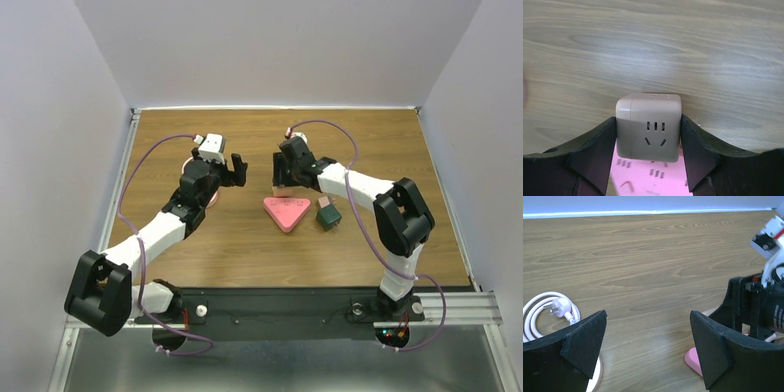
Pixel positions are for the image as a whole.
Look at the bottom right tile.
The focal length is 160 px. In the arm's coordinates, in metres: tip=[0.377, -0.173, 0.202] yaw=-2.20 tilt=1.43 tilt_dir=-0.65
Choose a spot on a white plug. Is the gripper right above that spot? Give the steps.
White plug: at (561, 308)
Where the gripper would land: (635, 354)
Gap right in the image ≈ -0.142 m
Gap up in the image ≈ 0.067 m
Image right, in the arm's axes = (cos(yaw), sin(yaw)) = (cos(-2.20), sin(-2.20)) = (-0.589, -0.808)
Image up, in the arm's axes = (-sin(yaw), cos(yaw)) = (0.808, -0.589)
Move = gap right × image right + gap up × image up = -0.142 × (-0.589, -0.808) + 0.067 × (0.808, -0.589) = (0.138, 0.075) m
Goal = tip + move = (0.377, -0.173) + (0.138, 0.075) = (0.515, -0.098) m
Length of the move = √(0.138² + 0.075²) = 0.157 m
Lined up (within 0.02 m)? 0.157 ≥ 0.02, so no
